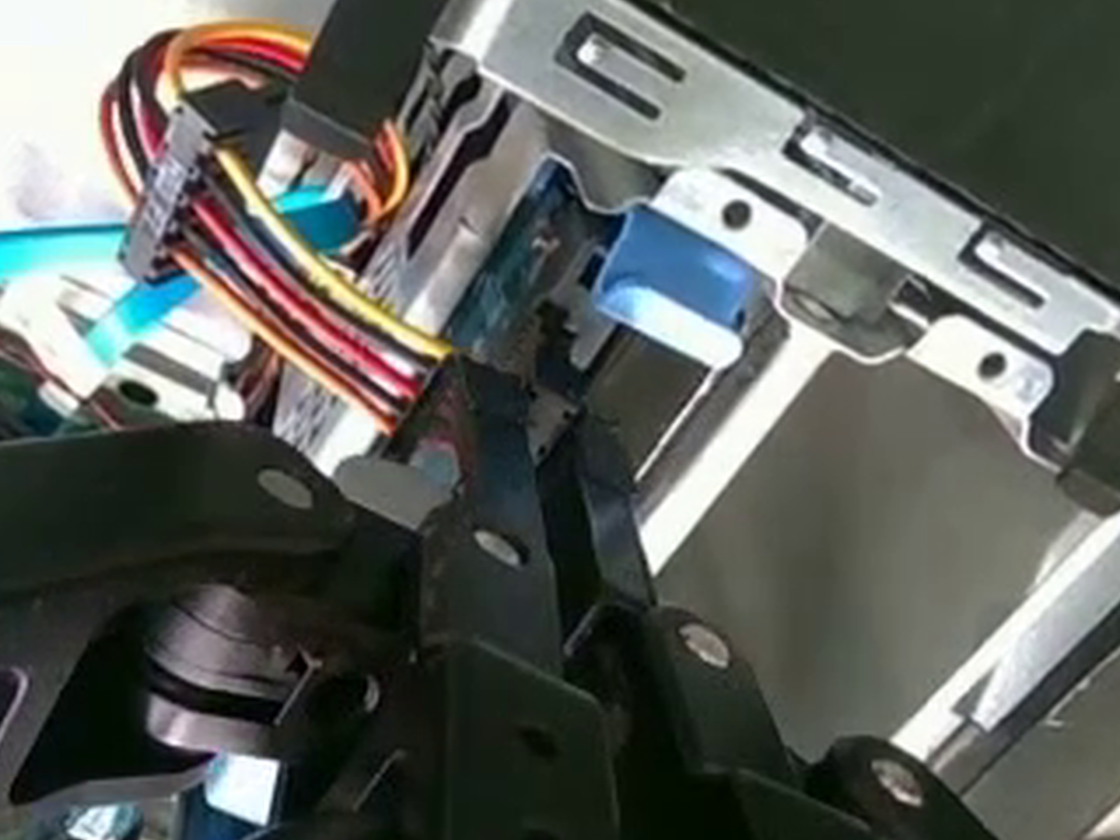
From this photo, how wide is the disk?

12 mm

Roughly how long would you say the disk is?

17 mm

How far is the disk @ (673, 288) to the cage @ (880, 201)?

24 mm

